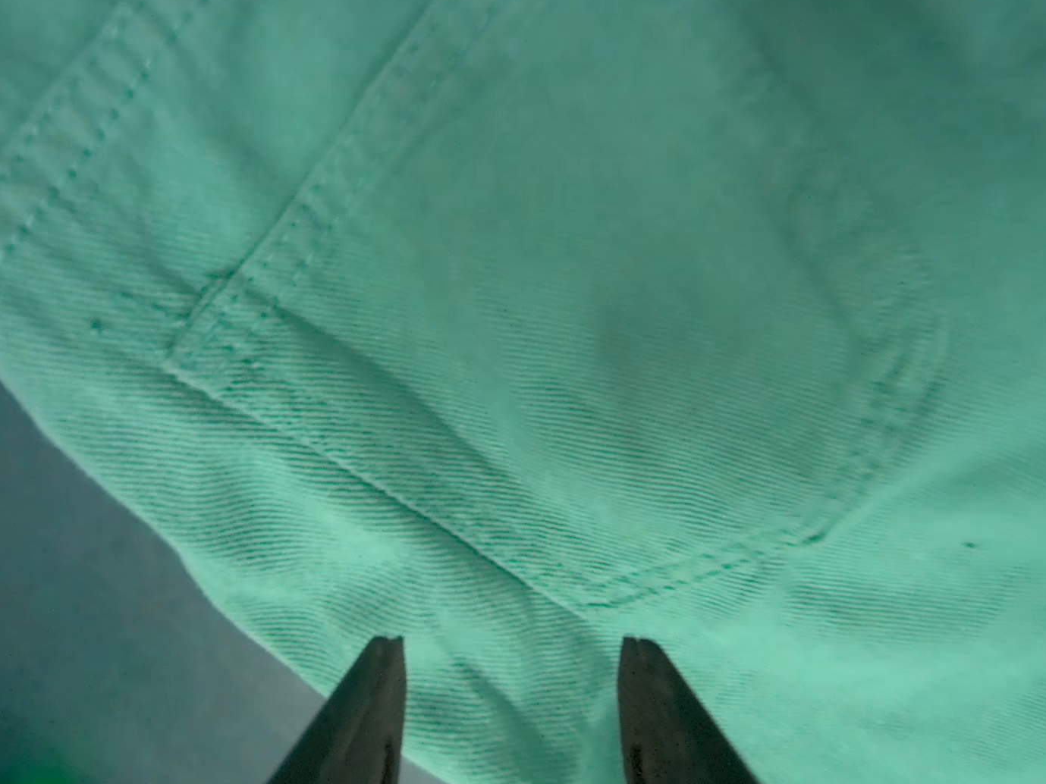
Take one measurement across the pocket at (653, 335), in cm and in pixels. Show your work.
Actual size ~ 13.9 cm
Edges: (358, 108), (861, 495)
Apparent size = sqrt((861 - 358)**2 + (495 - 108)**2) = 635 px
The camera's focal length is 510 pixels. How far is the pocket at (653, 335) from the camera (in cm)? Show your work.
Depth = focal length * actual size / apparent size = 510 * 13.9 / 635 = 11.2 cm
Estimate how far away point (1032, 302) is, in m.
0.115
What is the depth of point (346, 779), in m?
0.071
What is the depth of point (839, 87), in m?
0.106
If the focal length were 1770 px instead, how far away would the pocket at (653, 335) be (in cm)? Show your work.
Depth = focal length * actual size / apparent size = 1770 * 13.9 / 635 = 38.7 cm
